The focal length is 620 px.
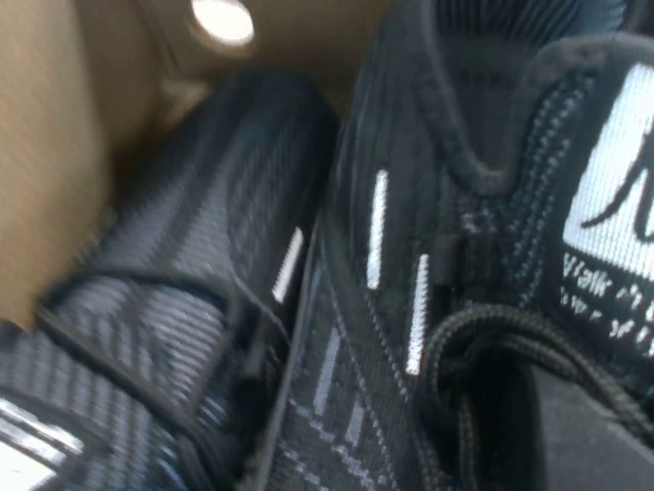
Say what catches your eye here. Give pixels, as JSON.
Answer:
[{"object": "shoe", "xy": [461, 265]}]

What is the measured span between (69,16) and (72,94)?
0.025 m

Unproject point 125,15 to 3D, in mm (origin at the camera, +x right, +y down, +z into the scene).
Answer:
(-75, -92, 235)

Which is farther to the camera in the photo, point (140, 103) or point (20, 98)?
point (140, 103)

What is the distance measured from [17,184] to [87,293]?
64mm

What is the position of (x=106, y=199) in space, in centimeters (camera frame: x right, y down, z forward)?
(-8.6, -2.4, 24.9)

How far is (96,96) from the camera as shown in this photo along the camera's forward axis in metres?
0.230

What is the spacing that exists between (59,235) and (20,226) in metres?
0.020

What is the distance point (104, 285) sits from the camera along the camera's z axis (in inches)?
6.26

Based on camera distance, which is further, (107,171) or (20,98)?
(107,171)

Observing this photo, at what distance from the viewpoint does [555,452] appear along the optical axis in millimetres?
72

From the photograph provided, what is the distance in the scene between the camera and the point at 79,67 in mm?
217

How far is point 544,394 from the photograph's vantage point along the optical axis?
0.088m

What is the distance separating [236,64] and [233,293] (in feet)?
0.439

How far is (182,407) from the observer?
0.138 metres

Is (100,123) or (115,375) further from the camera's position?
(100,123)

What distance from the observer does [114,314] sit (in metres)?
0.151

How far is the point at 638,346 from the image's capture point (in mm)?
94
